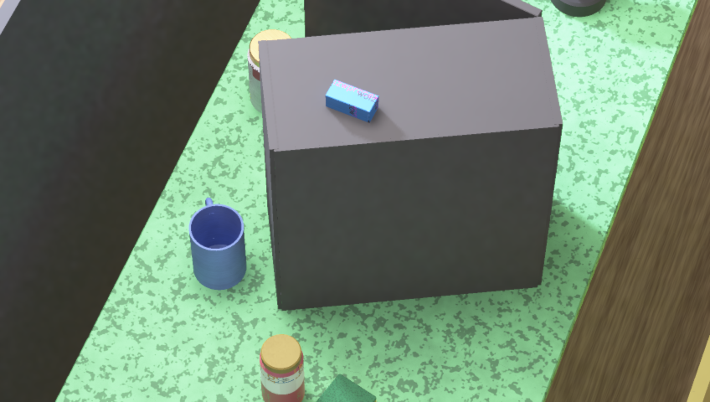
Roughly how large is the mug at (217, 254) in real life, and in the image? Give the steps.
Real size: about 13.0 cm
Opposite edges: (214, 205), (220, 289)
Apparent size = sqrt((220 - 214)^2 + (289 - 205)^2) = 84 px
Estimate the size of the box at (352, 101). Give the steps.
Real size: about 7.0 cm
Opposite edges: (328, 92), (376, 110)
Apparent size = sqrt((376 - 328)^2 + (110 - 92)^2) = 51 px
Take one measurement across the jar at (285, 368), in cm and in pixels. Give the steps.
Real size: about 6.1 cm
Opposite edges: (259, 368), (303, 368)
Apparent size = 303 - 259 = 44 px
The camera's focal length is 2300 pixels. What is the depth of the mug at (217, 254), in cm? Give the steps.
Distance = focal length * real size / apparent size = 2300 * 13.0 / 84 = 356.0 cm
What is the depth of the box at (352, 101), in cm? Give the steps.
Distance = focal length * real size / apparent size = 2300 * 7.0 / 51 = 315.7 cm
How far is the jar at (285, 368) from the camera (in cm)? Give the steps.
Distance = focal length * real size / apparent size = 2300 * 6.1 / 44 = 318.9 cm
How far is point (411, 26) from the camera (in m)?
3.378
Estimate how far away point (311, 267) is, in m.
3.334
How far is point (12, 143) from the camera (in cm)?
330.6
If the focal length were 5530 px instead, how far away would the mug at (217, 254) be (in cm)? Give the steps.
Distance = focal length * real size / apparent size = 5530 * 13.0 / 84 = 855.8 cm
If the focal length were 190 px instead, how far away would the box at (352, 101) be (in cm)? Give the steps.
Distance = focal length * real size / apparent size = 190 * 7.0 / 51 = 26.1 cm
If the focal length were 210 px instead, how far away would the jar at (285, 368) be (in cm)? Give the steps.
Distance = focal length * real size / apparent size = 210 * 6.1 / 44 = 29.1 cm
